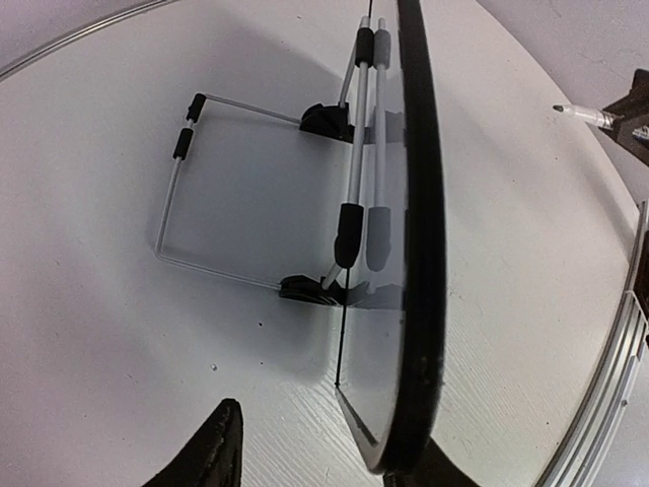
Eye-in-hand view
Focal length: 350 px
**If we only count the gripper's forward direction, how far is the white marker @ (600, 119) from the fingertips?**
10.2 cm.

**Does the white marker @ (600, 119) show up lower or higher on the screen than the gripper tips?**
Higher.

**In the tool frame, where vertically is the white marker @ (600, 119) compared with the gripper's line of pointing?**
8.7 cm up.

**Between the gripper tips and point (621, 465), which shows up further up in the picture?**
The gripper tips.

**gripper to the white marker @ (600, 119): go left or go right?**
Right.

